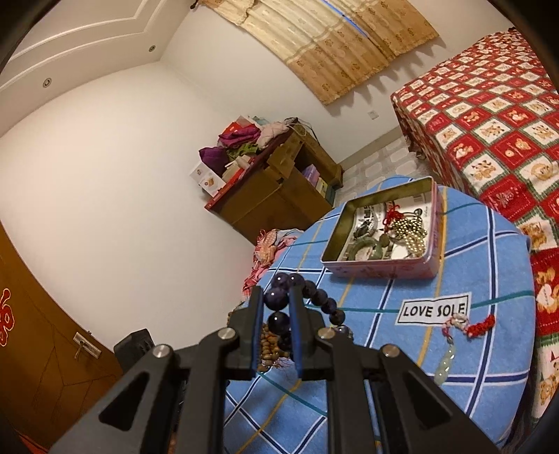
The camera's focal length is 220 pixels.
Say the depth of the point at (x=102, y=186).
3 feet, roughly.
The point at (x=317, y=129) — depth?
7 feet or so.
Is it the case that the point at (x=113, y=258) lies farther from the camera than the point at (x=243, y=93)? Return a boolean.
false
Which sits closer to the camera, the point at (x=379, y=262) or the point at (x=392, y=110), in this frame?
Looks like the point at (x=379, y=262).
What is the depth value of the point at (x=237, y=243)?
I'd estimate 5 feet.
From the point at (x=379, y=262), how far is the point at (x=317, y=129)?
Just about 7 feet.
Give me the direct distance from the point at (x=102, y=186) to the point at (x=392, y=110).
Around 8 feet, point to point.
